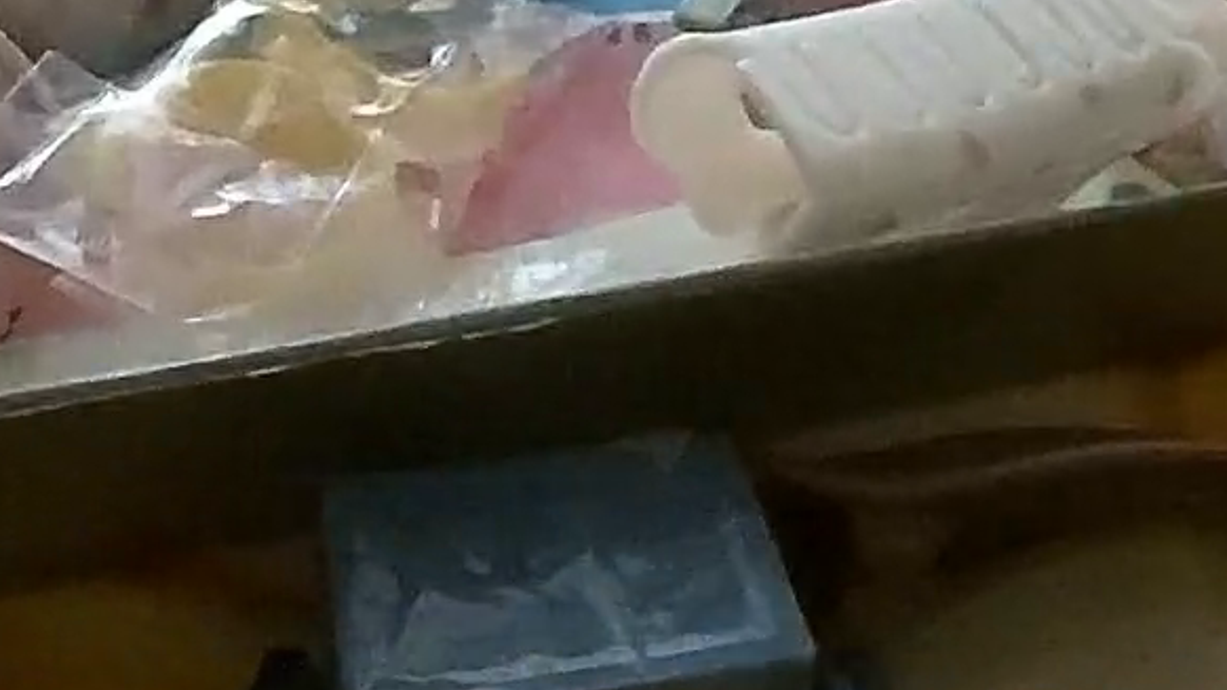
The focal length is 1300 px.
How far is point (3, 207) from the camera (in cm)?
13.3
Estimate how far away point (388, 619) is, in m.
0.110
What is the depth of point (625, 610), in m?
0.111
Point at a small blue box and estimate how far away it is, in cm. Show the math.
Location: (580, 615)
Edge pixels: (334, 644), (794, 596)
Size in the image = sqrt((794 - 334)^2 + (644 - 596)^2) = 462 px
Physical size: about 4.0 cm
Depth = focal length * physical size / size in the image = 1300 * 4.0 / 462 = 11.3 cm
